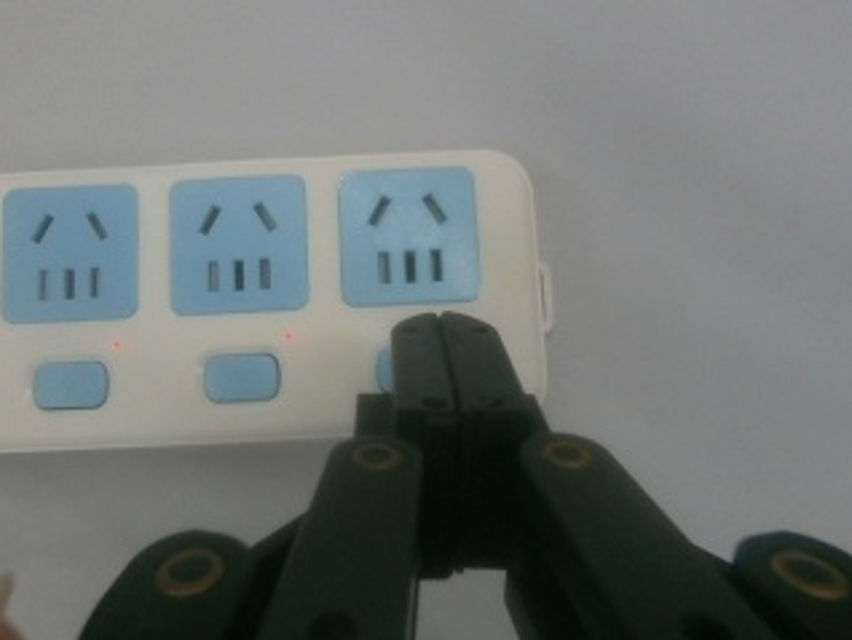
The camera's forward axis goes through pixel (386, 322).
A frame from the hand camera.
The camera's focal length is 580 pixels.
Hey, could you tell me where the blue switch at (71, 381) sits relative to the gripper camera? Give me x, y, z in centimetres, with the axes defined as x right, y down, z forward.
Answer: (-7.6, 1.4, 14.0)
How many centimetres is the power strip from the camera along each axis? The axes are x right, y down, z forward; give signed x, y, z.
Answer: (-6.1, -0.4, 14.2)
